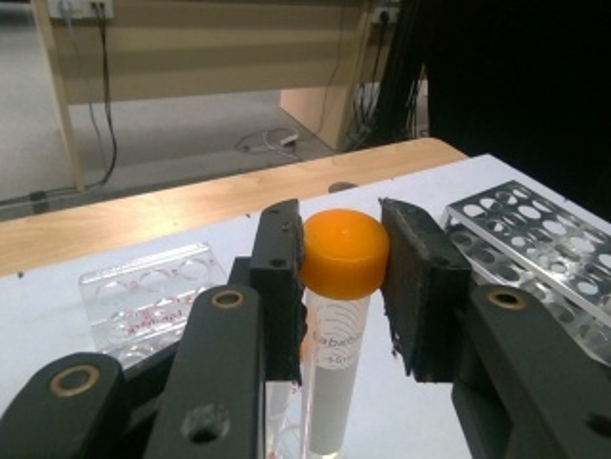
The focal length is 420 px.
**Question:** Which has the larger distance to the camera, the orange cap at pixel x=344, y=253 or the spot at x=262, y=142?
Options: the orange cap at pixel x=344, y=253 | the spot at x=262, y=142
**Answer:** the spot at x=262, y=142

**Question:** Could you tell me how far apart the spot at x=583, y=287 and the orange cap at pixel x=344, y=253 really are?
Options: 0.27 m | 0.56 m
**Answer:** 0.27 m

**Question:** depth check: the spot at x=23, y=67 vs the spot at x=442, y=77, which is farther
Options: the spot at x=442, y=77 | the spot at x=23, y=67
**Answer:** the spot at x=23, y=67

